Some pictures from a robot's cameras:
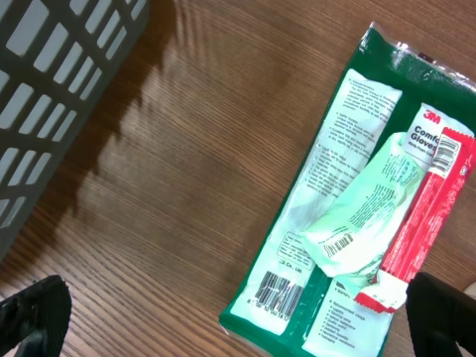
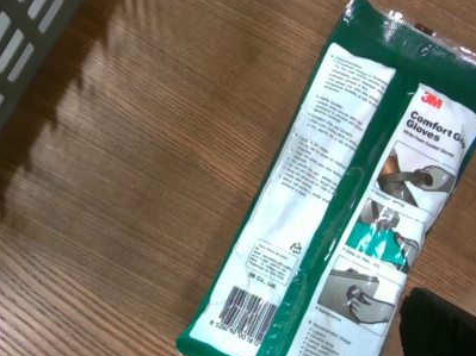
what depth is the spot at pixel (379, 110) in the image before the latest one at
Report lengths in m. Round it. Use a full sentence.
In camera coordinates, the spot at pixel (379, 110) in the image before the latest one has a depth of 0.28 m.
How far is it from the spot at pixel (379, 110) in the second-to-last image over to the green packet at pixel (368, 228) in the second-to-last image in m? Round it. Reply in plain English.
Straight-line distance, the spot at pixel (379, 110) in the second-to-last image to the green packet at pixel (368, 228) in the second-to-last image: 0.11 m.
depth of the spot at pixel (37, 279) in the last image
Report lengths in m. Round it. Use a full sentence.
The spot at pixel (37, 279) in the last image has a depth from the camera of 0.27 m.
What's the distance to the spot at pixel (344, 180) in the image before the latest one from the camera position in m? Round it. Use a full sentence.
The z-distance from the camera to the spot at pixel (344, 180) in the image before the latest one is 0.27 m.
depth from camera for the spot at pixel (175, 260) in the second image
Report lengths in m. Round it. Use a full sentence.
The spot at pixel (175, 260) in the second image sits 0.28 m from the camera.
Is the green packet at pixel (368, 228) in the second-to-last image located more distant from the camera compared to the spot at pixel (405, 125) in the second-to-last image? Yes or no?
No
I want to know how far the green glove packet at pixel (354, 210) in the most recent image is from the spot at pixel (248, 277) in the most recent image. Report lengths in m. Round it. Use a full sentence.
The distance separating the green glove packet at pixel (354, 210) in the most recent image and the spot at pixel (248, 277) in the most recent image is roughly 0.09 m.
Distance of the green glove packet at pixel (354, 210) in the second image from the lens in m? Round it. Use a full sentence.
Looking through the camera, the green glove packet at pixel (354, 210) in the second image is about 0.29 m away.
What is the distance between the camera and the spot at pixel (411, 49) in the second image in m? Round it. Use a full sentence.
By my estimate, the spot at pixel (411, 49) in the second image is 0.31 m from the camera.
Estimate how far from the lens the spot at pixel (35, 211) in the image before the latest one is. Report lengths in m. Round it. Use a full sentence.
Measured from the camera, the spot at pixel (35, 211) in the image before the latest one is 0.28 m away.
